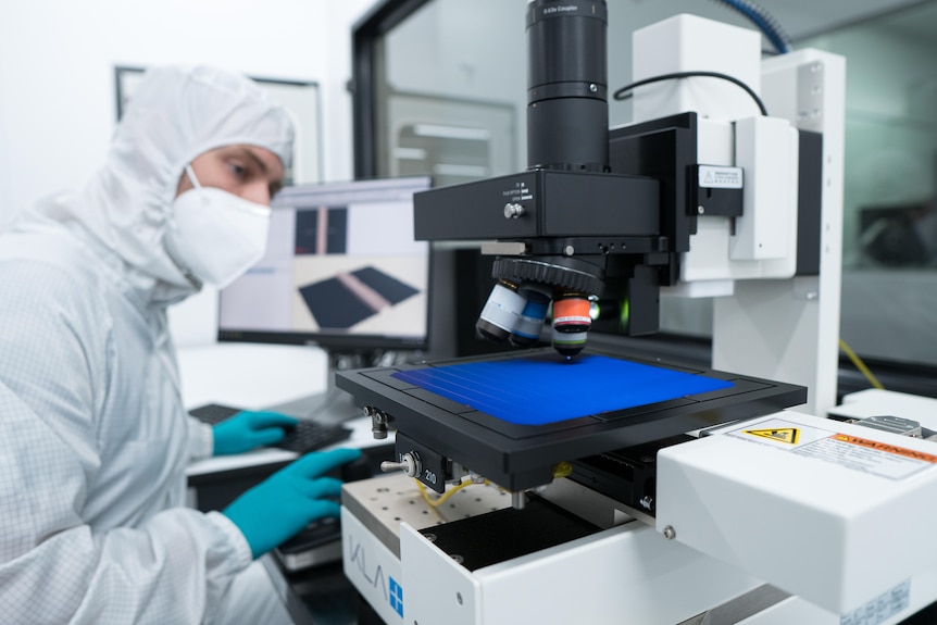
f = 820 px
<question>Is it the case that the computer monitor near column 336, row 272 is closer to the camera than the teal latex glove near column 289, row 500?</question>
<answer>no</answer>
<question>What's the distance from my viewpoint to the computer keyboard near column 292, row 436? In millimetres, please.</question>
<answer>about 1418 millimetres</answer>
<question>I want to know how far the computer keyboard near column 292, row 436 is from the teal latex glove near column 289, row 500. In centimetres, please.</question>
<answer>about 35.6 centimetres</answer>
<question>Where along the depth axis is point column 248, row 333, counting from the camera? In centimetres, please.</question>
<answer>about 165.4 centimetres</answer>
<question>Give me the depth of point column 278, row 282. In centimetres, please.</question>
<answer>about 164.4 centimetres</answer>
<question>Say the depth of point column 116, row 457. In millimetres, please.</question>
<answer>about 1142 millimetres</answer>
